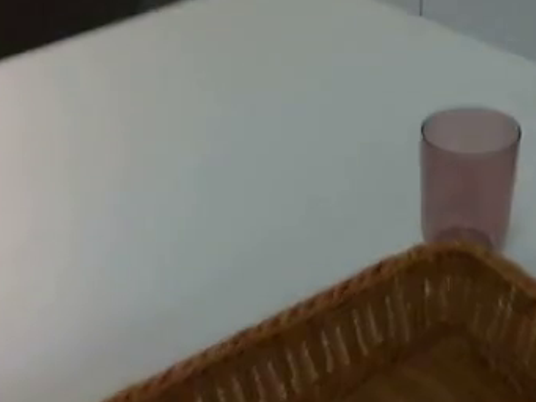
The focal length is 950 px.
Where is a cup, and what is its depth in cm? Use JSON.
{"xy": [470, 143], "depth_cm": 68.5}
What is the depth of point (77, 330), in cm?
65.2
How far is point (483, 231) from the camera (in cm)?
67.7
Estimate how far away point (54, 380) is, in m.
0.613
